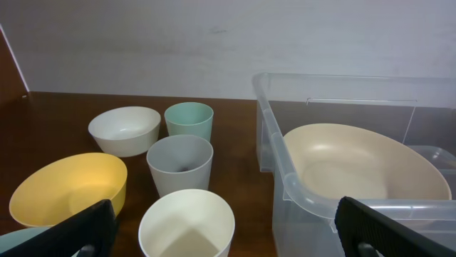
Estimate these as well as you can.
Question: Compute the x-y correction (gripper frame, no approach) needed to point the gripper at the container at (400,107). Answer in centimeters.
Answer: right by 30 cm, down by 7 cm

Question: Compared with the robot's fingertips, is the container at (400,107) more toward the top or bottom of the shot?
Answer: top

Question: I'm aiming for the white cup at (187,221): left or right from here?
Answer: left

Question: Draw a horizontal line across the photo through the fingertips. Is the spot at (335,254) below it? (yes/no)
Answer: yes

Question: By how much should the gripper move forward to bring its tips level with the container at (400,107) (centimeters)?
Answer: around 31 cm

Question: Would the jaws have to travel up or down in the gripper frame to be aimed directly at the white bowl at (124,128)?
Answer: down

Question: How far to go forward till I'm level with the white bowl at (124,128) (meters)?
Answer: around 0.33 m

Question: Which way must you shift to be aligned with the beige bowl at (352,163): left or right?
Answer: right

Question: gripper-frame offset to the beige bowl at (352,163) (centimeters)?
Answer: right by 19 cm, down by 13 cm, forward by 23 cm

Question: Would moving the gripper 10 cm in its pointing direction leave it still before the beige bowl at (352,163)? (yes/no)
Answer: yes

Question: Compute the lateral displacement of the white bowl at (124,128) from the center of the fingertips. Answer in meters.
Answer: left by 0.21 m

